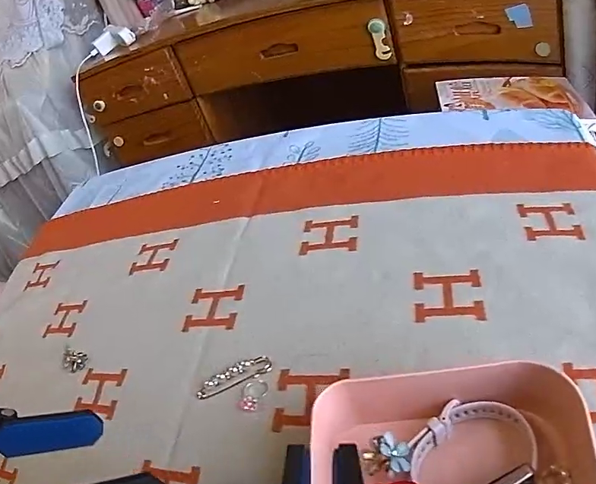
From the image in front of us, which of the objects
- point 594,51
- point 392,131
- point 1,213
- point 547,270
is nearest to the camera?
point 547,270

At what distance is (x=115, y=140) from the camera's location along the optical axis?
49.27 inches

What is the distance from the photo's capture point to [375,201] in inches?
15.47

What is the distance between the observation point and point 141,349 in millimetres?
345

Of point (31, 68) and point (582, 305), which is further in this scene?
point (31, 68)

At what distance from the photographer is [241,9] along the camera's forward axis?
998 millimetres

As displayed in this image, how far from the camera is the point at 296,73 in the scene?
998mm

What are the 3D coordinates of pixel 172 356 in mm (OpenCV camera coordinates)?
(-93, 82, 328)

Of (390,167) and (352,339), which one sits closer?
(352,339)

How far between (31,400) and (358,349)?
28.7 cm

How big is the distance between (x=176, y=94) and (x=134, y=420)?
975 millimetres

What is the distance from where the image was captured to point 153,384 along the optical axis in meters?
0.31

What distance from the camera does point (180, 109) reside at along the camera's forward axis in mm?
1140

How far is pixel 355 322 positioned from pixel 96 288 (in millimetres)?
270

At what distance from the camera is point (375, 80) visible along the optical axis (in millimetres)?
990

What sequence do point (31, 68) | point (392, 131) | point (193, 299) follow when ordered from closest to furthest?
point (193, 299)
point (392, 131)
point (31, 68)

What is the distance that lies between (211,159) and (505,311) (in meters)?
0.40

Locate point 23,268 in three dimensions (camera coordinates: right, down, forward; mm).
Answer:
(-350, 18, 522)

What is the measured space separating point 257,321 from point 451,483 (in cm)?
17.8

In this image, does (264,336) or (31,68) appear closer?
(264,336)

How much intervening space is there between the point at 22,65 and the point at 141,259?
1.14 m

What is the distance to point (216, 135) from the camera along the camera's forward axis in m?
1.20

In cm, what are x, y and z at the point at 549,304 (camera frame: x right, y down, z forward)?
(16.0, 3.4, 26.5)
